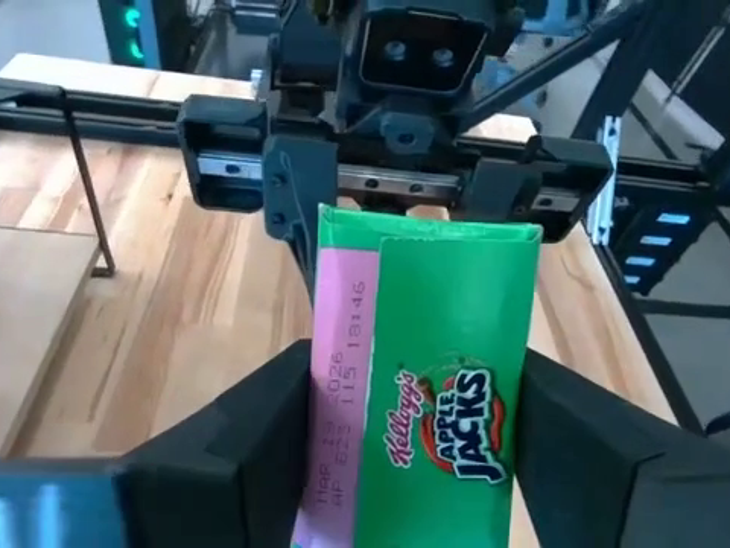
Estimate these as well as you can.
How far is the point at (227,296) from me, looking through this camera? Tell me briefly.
Close to 0.463 m.
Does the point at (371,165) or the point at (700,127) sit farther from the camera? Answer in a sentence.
I think the point at (700,127).
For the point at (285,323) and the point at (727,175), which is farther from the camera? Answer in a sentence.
The point at (727,175) is farther.
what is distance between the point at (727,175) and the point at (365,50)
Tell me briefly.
Straight line: 0.699 m.
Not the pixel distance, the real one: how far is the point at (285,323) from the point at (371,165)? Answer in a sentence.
That's roughly 0.258 m.
